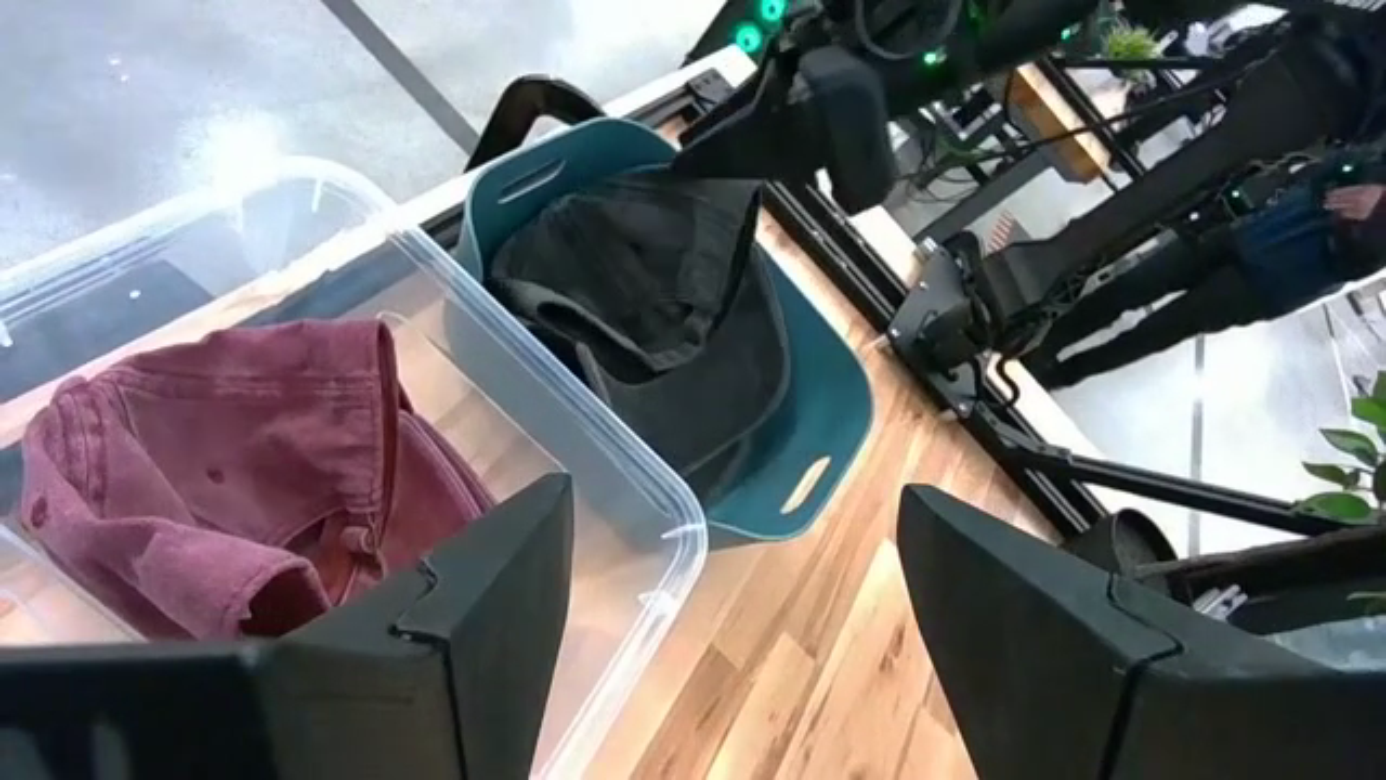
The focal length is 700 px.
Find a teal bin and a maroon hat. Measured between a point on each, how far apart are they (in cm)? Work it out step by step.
Teal bin: pixel (811, 436), depth ≈ 52.1 cm
Maroon hat: pixel (243, 477), depth ≈ 32.0 cm
Gap in the image plane ≈ 29.3 cm
Depth gap = 52.1 - 32.0 = 20.1 cm
Total distance = √(gap in the image plane² + depth gap²) = √(29.3² + 20.1²) = 35.5 cm
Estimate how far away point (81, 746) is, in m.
0.035
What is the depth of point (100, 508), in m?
0.228
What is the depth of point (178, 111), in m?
1.314
